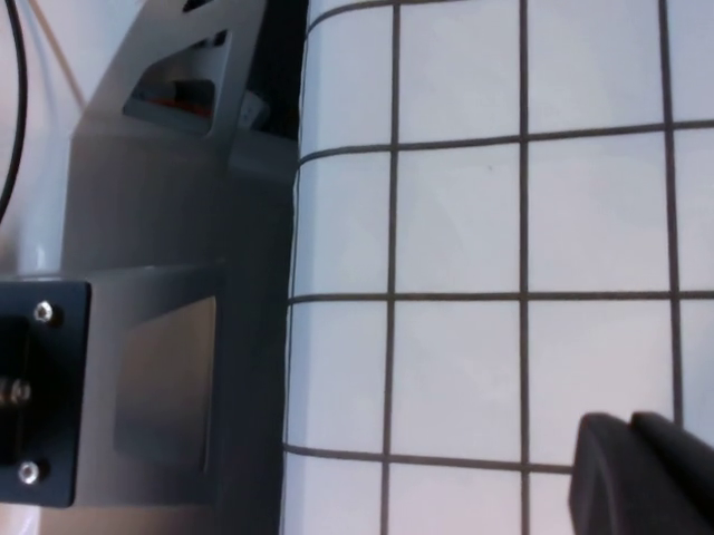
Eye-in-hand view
Comparing how far the spot at pixel 711,331 and the spot at pixel 644,465 are from the camera, the farther is the spot at pixel 711,331.
The distance from the spot at pixel 686,516 to the spot at pixel 627,464 is 12mm.
The picture puts the spot at pixel 686,516 at a depth of 84mm.
Looking through the camera, the spot at pixel 627,464 is about 95mm away.
The direct distance between the spot at pixel 623,450 and the spot at pixel 711,331 works out to 214mm.
distance from the spot at pixel 644,501 to the spot at pixel 704,496 is roughly 10mm
The camera sees the spot at pixel 704,496 at a depth of 89mm.
The camera is separated from the spot at pixel 623,450 by 98mm.
